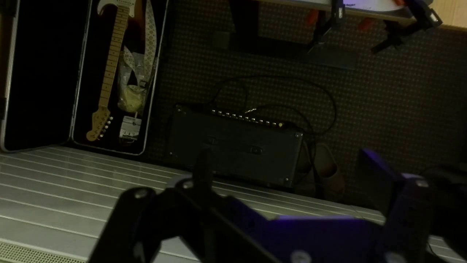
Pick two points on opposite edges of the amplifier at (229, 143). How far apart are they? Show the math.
True size ≈ 47.3 cm
Endpoints: (169, 133), (298, 156)
Apparent size = √((298 - 169)² + (156 - 133)²) = 131 px
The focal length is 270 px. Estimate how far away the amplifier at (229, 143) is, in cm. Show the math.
Depth = focal length × true size / apparent size = 270 × 47.3 / 131 = 97.5 cm
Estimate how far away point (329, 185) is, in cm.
128.6
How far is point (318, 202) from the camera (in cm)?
116.7
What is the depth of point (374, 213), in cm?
115.6
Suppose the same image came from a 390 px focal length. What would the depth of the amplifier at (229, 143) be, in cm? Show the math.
Depth = focal length × true size / apparent size = 390 × 47.3 / 131 = 140.8 cm
